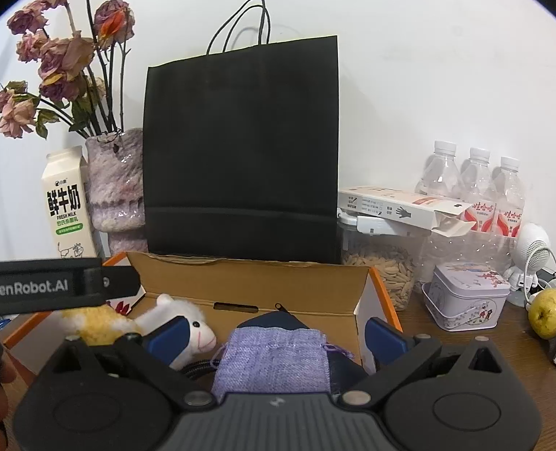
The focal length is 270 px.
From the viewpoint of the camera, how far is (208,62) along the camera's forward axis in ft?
0.899

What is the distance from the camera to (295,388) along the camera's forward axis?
0.522 feet

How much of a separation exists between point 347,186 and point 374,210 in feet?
0.333

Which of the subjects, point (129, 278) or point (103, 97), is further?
point (103, 97)

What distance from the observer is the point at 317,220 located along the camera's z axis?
0.289m

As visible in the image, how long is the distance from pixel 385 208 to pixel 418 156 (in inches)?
5.96

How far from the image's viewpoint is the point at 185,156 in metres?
0.309

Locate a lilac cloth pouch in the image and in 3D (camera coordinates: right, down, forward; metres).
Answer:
(274, 356), at (-0.003, 0.104, 0.196)

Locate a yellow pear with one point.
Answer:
(548,313)

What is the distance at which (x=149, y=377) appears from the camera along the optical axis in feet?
0.188

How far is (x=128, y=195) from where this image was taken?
33.7cm

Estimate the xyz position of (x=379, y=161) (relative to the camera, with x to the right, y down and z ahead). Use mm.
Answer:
(147, -96, 370)

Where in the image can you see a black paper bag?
[241,157]

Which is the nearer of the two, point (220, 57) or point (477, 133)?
point (220, 57)

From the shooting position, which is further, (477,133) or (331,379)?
(477,133)

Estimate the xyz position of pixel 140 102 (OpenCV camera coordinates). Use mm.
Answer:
(-247, -232, 412)

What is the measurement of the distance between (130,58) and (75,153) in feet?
0.709

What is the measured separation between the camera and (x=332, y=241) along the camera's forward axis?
0.293m

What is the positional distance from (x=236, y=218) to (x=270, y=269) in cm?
7.1

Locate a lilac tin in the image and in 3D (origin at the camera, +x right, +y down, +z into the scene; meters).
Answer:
(463, 298), at (0.217, 0.079, 0.252)

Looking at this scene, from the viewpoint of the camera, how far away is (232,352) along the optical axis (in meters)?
0.211
